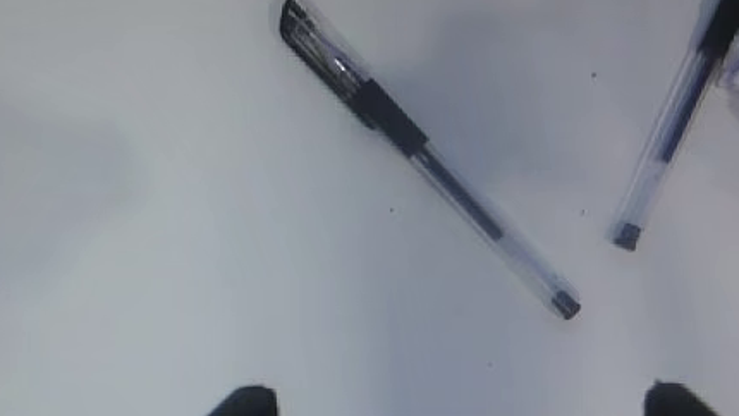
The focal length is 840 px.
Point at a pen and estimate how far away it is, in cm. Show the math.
Position in the image: (313, 40)
Endpoints: (283, 7), (573, 317)
Apparent size = sqrt((573 - 283)^2 + (317 - 7)^2) = 424 px
Physical size ≈ 15.2 cm
Distance from the camera = focal length * physical size / apparent size = 840 * 15.2 / 424 = 30.1 cm
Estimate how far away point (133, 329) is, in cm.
28.6
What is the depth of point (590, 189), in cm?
32.0
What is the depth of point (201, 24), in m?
0.294
